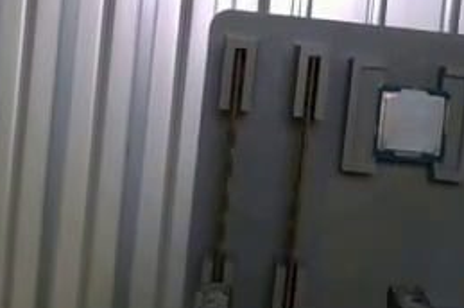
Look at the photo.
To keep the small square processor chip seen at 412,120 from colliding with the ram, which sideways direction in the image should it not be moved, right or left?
left
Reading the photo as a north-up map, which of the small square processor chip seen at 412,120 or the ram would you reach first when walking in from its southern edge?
the ram
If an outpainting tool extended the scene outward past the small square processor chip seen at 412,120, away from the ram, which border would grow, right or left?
right
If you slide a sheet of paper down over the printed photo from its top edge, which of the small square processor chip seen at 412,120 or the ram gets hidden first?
the small square processor chip
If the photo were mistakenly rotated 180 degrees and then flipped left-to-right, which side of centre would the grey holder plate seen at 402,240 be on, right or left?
right
